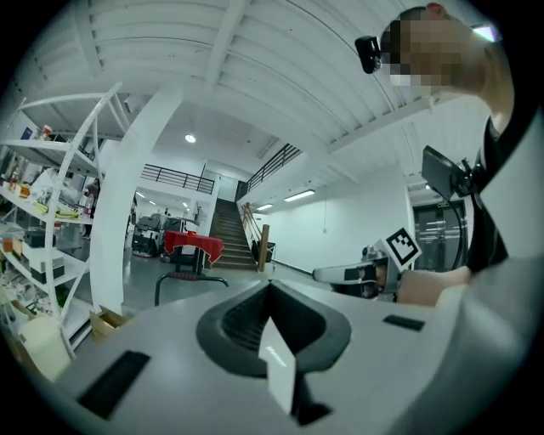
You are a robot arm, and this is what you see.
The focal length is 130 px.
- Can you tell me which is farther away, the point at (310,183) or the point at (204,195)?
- The point at (204,195).
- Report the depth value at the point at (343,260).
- Roughly 2.58 meters.
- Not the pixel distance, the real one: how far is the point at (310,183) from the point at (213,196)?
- Roughly 2.68 meters.
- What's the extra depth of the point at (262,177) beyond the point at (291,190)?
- Roughly 0.68 meters.
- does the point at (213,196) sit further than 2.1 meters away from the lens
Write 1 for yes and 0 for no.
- 1
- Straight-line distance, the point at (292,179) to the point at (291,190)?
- Roughly 1.01 meters.
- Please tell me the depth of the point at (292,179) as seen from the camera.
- Roughly 3.16 meters.
